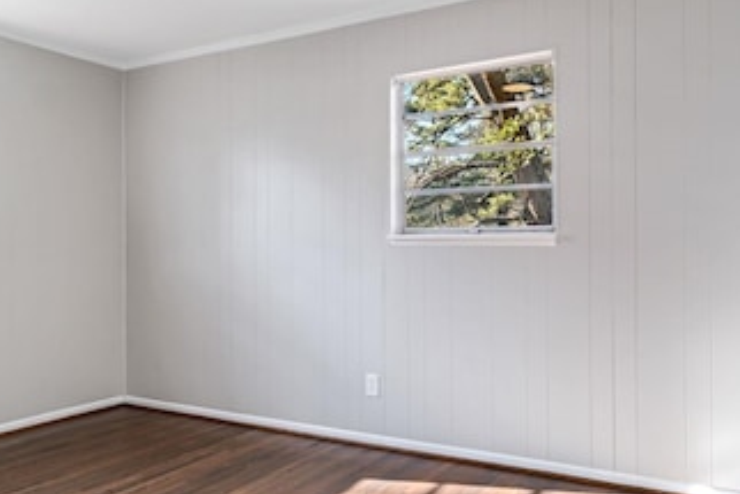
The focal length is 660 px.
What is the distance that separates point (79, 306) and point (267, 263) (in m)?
1.50

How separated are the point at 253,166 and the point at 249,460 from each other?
1928mm

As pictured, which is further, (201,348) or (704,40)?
(201,348)

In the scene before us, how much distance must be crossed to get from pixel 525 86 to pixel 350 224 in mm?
1304

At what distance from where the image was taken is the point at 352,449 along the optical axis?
395 centimetres

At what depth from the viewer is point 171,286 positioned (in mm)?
4873

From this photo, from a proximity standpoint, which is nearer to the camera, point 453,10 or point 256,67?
point 453,10

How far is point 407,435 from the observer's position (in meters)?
3.89

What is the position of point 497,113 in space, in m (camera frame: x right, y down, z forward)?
(0.71, -0.74, 3.71)

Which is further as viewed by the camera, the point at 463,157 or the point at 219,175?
the point at 219,175

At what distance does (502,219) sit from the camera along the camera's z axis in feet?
12.1

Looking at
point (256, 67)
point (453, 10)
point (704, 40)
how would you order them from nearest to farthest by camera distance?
point (704, 40)
point (453, 10)
point (256, 67)

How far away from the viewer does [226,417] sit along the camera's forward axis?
4589 millimetres

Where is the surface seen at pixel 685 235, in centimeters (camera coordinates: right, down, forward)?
(149, -5, 311)

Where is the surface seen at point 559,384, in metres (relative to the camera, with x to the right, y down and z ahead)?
(0.98, 0.72, 3.41)

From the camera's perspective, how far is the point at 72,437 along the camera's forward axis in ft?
13.7

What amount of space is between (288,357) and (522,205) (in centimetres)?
182

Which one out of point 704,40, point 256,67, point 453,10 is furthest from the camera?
point 256,67

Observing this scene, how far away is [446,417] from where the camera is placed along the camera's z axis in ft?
12.3

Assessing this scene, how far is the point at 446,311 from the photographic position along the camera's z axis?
12.4 feet

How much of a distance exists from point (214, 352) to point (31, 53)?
94.1 inches

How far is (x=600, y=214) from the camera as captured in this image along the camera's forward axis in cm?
332

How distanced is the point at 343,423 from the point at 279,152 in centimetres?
181
